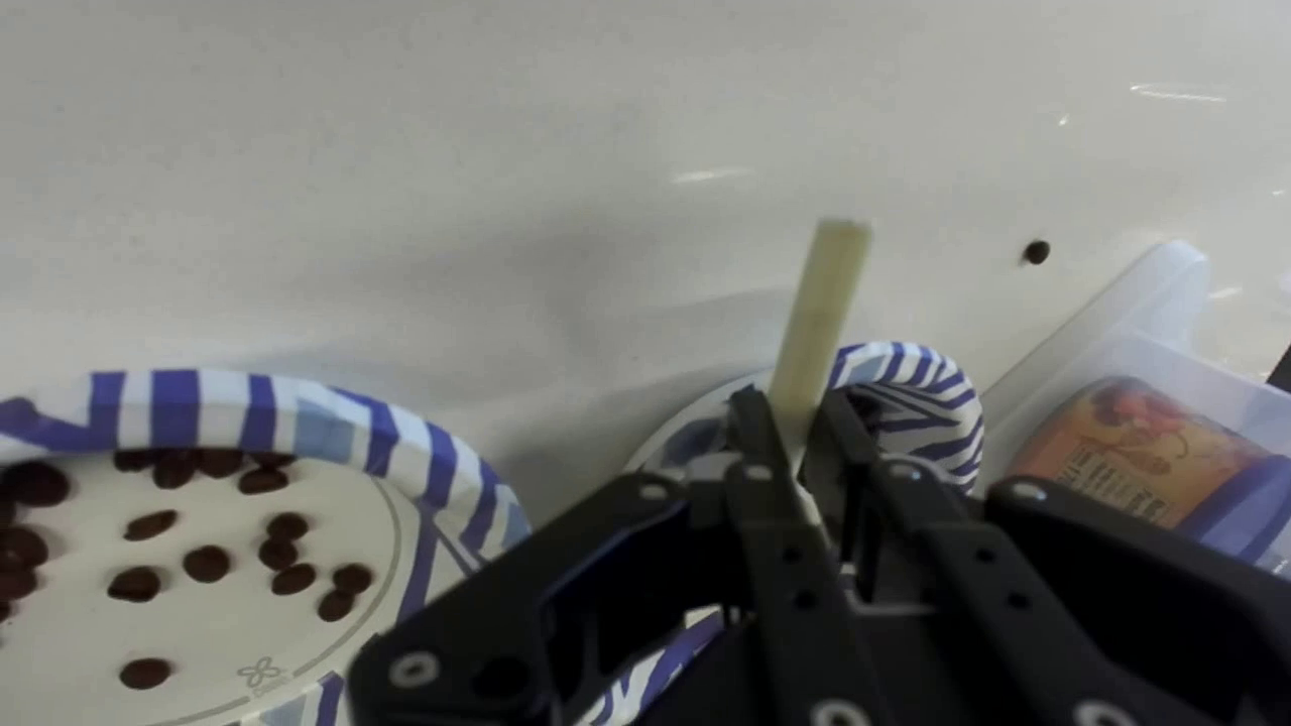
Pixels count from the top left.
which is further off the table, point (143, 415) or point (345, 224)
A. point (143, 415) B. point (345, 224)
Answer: A.
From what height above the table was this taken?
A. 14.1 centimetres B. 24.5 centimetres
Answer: A.
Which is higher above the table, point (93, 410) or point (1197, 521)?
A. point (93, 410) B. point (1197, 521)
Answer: B.
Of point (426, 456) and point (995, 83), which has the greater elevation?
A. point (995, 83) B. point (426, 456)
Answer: B.
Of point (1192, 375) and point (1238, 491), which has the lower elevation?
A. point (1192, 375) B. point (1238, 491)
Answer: A.
